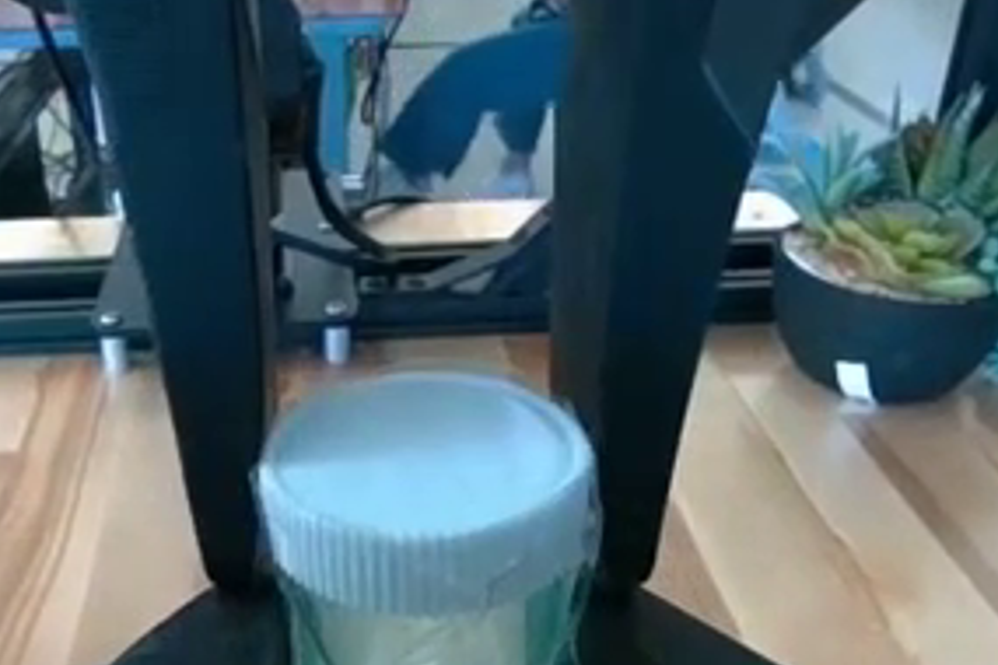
Operator: Lit by the same flash from equal distance, which of the potted plant at [901, 295] or the white cap at [425, 470] would block less of the light?
[a] the white cap [b] the potted plant
Robot: [a] the white cap
Operator: After rotating the photo 90 degrees clockwise, is the potted plant at [901, 295] higher or lower than the white cap at [425, 470]?
[a] higher [b] lower
Robot: [b] lower
Operator: To retreat from the potted plant at [901, 295], should a gripper at the image's centre head right or left in the picture?
[a] right [b] left
Robot: [b] left
Operator: Placing ten identical items end to end, which would make the longer row: ten of the potted plant at [901, 295] or the white cap at [425, 470]?
[a] the potted plant [b] the white cap
Robot: [a] the potted plant
